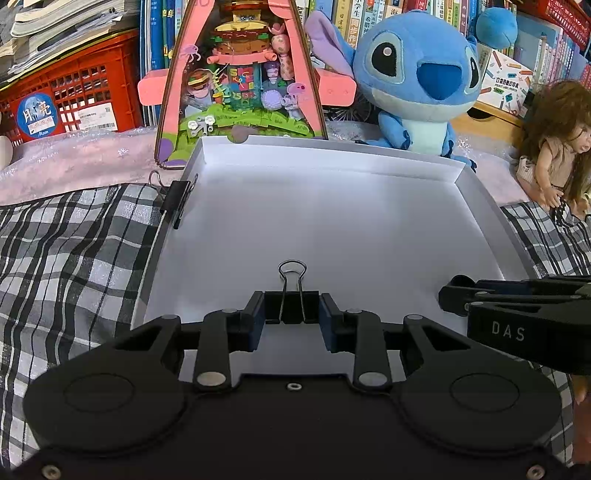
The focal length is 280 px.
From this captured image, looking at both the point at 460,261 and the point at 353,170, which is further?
the point at 353,170

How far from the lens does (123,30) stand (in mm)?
204

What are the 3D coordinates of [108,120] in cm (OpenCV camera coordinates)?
(-24.5, -14.9, 28.2)

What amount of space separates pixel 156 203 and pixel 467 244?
0.283 m

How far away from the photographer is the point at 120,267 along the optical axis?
170mm

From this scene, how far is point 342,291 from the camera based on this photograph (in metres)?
0.182

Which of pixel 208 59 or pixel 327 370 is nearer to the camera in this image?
pixel 327 370

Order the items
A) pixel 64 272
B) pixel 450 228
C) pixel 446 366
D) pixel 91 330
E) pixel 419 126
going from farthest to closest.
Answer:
1. pixel 419 126
2. pixel 450 228
3. pixel 64 272
4. pixel 91 330
5. pixel 446 366

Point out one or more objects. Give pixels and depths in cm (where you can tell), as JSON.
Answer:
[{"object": "white shallow tray", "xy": [332, 221], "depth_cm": 22.1}, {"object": "pink triangular brick-model display", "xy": [240, 81], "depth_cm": 22.0}, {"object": "blue plush toy", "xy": [417, 81], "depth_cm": 20.4}, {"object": "red crate", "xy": [74, 85]}, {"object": "black binder clip", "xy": [291, 306], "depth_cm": 15.9}]

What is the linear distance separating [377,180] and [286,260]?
13.4 centimetres

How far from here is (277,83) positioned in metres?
0.220

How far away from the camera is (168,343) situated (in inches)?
2.85

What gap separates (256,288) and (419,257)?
13.1 cm

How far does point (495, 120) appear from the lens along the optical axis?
0.334 meters

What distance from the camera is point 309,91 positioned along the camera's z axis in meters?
0.218

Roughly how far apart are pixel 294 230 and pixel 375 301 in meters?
0.080

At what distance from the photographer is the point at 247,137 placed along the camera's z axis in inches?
9.71

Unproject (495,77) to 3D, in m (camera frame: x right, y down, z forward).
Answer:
(0.311, -0.239, 0.288)
